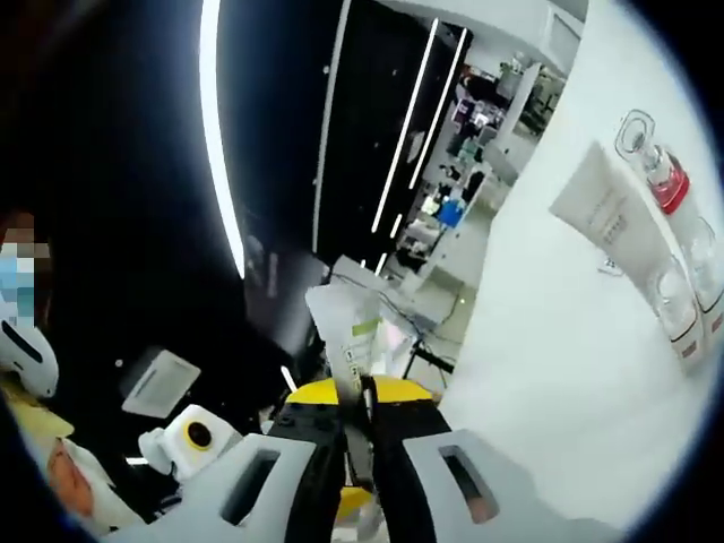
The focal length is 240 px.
> Not the pixel distance, the real one: how far is the spot at (325, 414) from the spot at (516, 396)?
Options: 0.4 metres | 0.5 metres | 0.8 metres
0.4 metres
> Quick one: the spot at (318, 74) nearer the lens than the spot at (398, 77)?
Options: No | Yes
Yes
> i need the depth for the spot at (517, 102)
Options: 0.5 metres | 0.9 metres | 1.8 metres
1.8 metres
> Can you tell if the spot at (194, 212) is closer to the camera than the spot at (454, 218)?
Options: Yes | No
Yes
> Estimate how far from the lens the spot at (516, 396) is.
Options: 0.3 metres | 0.1 metres
0.3 metres
